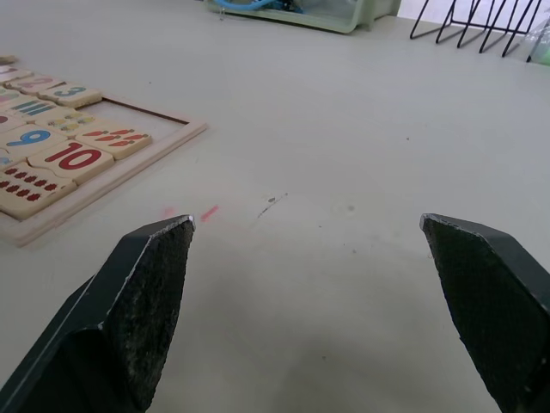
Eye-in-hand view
What is the depth value of the surface at (94,122)? -> 206 millimeters
What is the distance between the camera and the surface at (332,176)? -> 184 millimeters
the camera and the surface at (333,253) less than 250 millimeters apart? Answer yes or no. -> Yes
What's the front-to-back distance from the surface at (240,375) to the surface at (259,194), relative to the camera? -> 70 millimeters
Checking: how far is the surface at (461,24) from my camera right now? -> 541 millimeters
Let me know the depth of the surface at (152,147). -> 192 millimeters
